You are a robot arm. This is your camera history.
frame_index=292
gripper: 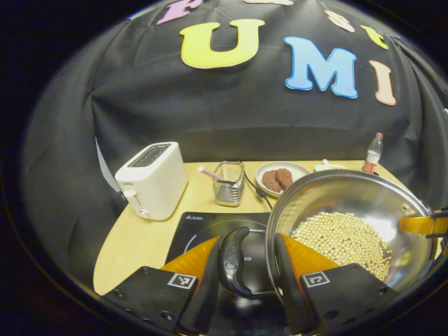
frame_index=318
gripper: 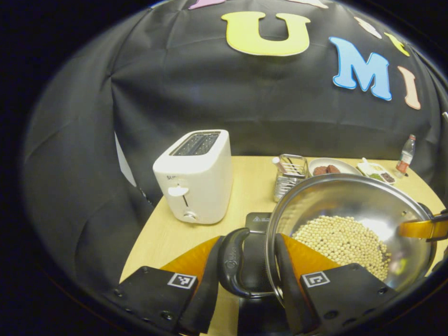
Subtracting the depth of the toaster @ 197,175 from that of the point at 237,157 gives 38.0 cm.
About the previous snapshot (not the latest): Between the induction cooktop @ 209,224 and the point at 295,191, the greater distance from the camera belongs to the induction cooktop @ 209,224.
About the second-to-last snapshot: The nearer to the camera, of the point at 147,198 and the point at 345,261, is the point at 345,261.
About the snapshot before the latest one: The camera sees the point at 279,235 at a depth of 12.7 cm.
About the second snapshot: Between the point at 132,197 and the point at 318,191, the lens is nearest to the point at 318,191.
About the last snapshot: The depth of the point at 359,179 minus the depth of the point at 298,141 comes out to -37.1 cm.
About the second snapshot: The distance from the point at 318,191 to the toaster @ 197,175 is 19.6 cm.
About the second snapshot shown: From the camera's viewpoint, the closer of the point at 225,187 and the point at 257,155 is the point at 225,187.
